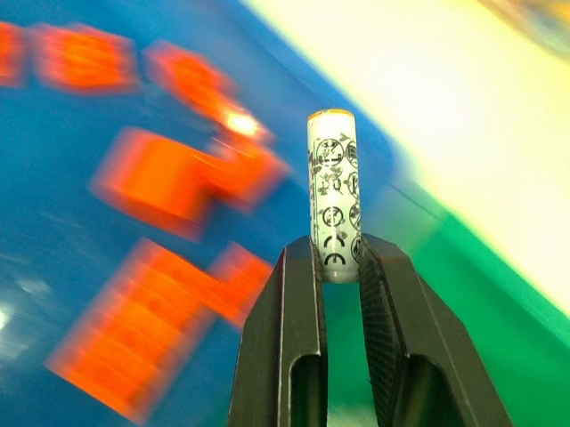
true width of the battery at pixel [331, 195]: 1.4 cm.
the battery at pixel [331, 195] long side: 4.9 cm.
